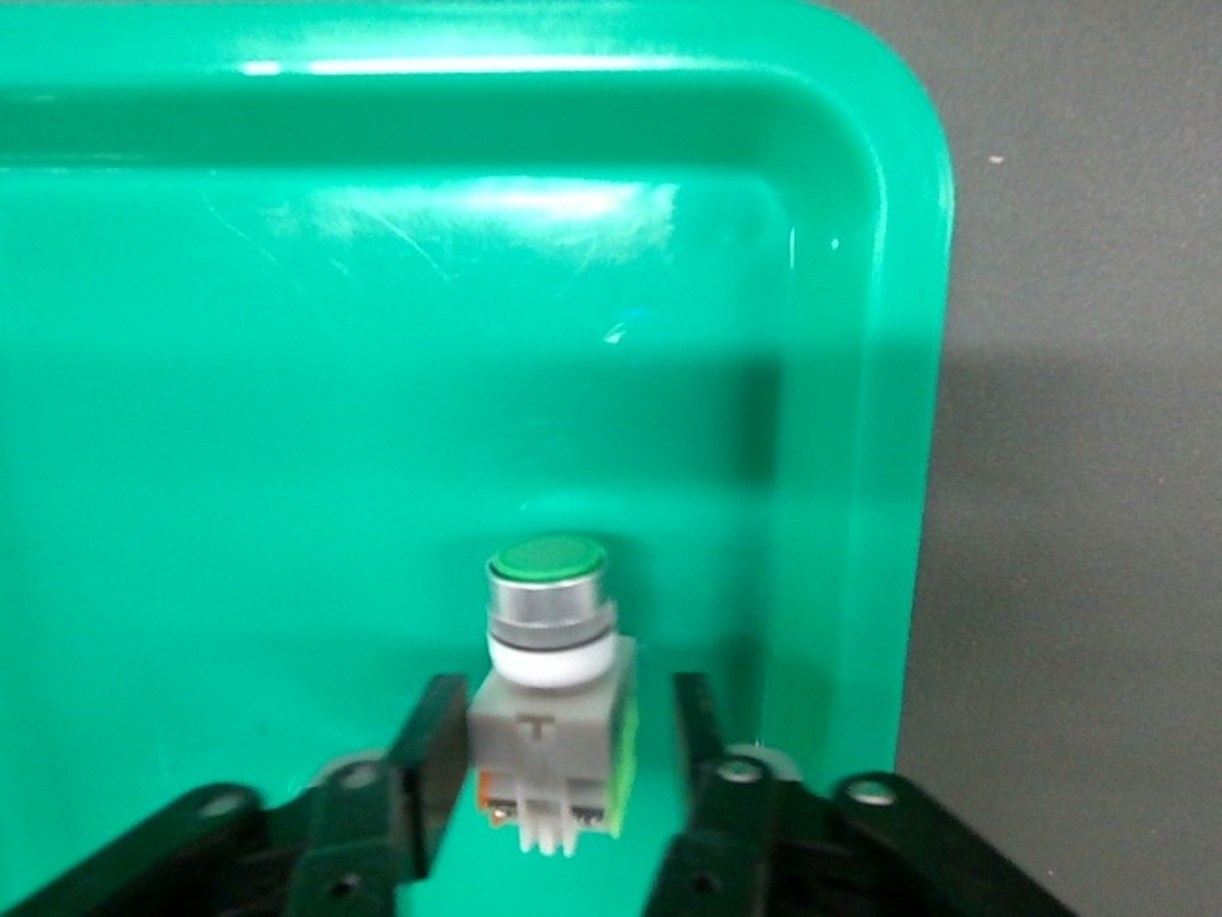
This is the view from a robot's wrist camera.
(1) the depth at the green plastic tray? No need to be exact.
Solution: 7 in
